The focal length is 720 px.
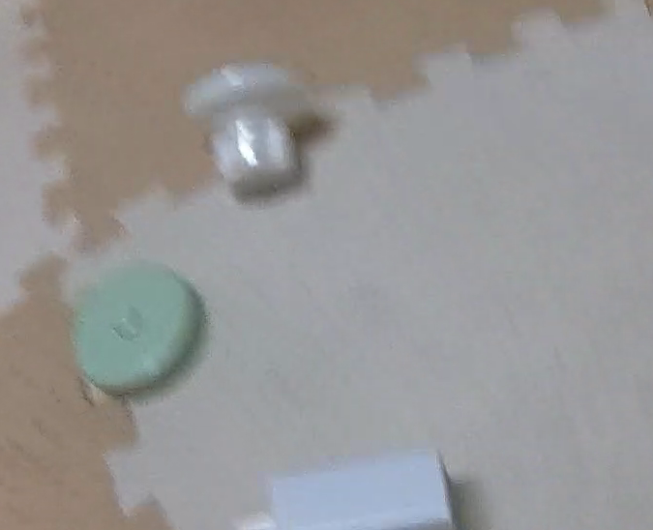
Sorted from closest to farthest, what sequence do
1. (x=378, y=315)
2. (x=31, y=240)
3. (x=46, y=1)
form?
(x=378, y=315) → (x=31, y=240) → (x=46, y=1)

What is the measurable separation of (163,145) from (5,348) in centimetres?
11.1

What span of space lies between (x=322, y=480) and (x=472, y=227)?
0.371 ft

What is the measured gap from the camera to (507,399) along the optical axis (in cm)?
21.4

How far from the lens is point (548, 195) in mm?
251

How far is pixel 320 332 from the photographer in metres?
0.244

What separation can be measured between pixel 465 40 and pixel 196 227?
142mm

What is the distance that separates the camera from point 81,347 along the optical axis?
0.253 metres

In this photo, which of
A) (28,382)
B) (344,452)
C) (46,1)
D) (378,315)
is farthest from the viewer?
(46,1)

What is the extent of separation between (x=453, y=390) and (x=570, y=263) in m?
0.060

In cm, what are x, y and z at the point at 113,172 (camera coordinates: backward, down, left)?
(-31.9, -4.4, 9.7)

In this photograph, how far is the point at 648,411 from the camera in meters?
0.199

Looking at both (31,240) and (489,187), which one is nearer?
(489,187)

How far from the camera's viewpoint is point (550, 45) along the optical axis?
0.970 feet

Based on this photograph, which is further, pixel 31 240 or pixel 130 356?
pixel 31 240

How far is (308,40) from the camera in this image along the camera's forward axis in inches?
13.16

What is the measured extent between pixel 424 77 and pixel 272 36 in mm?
87

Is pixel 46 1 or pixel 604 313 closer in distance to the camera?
pixel 604 313

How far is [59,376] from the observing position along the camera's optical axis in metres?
0.265

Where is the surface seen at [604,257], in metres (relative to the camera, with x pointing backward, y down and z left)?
(-0.232, -0.004, -0.093)

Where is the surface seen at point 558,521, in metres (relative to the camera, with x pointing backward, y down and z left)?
(-0.189, 0.073, -0.065)

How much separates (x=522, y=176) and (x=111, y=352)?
0.527ft

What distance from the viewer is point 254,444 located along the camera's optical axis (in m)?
0.228
